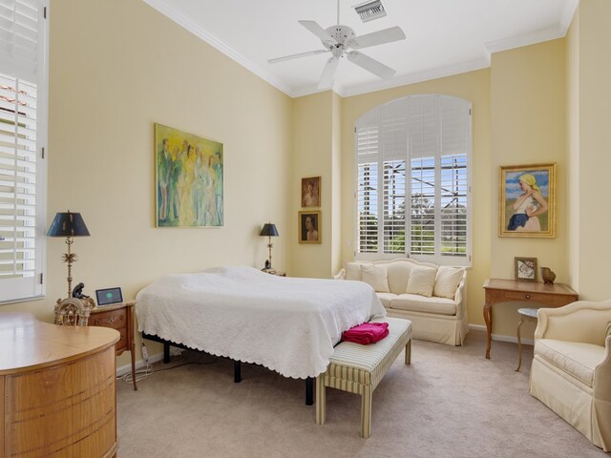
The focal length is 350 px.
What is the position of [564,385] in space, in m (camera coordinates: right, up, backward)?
(1.96, -1.18, -2.63)

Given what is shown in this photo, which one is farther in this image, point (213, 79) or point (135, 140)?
point (213, 79)

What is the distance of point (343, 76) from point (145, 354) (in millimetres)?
4853

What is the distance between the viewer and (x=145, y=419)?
104 inches

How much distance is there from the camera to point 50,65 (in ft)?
9.55

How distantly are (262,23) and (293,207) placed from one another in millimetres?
2958

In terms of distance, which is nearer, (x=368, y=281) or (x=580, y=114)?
(x=580, y=114)

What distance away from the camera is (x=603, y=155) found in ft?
10.9

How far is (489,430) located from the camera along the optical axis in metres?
2.51

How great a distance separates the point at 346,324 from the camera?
309 cm

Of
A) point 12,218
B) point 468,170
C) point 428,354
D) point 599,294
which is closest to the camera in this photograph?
point 12,218

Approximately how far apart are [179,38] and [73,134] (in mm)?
1813

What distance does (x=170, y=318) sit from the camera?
3346mm

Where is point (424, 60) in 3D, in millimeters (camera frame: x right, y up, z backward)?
(1737, 2462, -5078)

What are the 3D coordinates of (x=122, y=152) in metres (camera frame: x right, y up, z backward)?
(-1.84, 0.77, -3.50)

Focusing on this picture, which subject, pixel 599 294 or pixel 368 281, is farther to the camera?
pixel 368 281

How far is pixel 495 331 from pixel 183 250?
415 cm

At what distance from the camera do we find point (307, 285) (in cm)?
375

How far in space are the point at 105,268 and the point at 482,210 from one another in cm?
485

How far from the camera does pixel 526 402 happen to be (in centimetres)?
292

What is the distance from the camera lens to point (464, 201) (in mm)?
5195

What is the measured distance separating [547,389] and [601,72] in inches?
118

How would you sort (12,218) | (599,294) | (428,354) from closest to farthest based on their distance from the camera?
(12,218)
(599,294)
(428,354)
